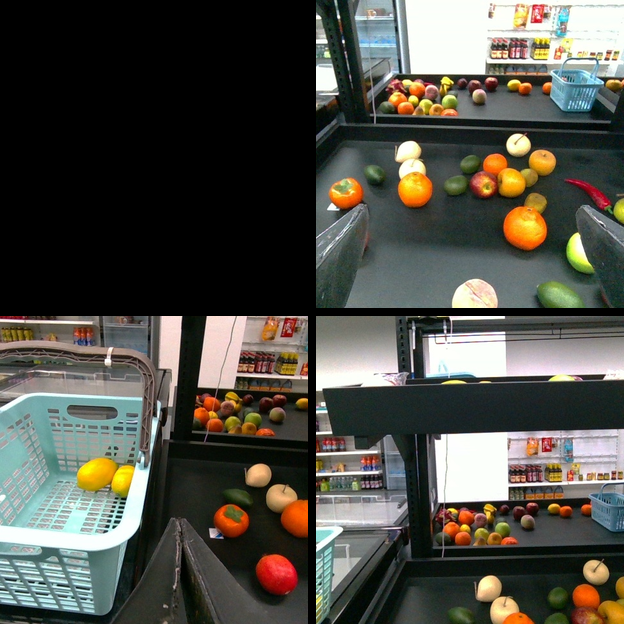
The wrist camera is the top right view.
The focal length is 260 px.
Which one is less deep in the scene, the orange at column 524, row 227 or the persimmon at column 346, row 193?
the orange
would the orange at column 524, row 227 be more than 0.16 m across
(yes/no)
no
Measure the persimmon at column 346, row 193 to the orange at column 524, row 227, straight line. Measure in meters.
0.474 m
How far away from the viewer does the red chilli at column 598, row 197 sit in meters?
0.741 m
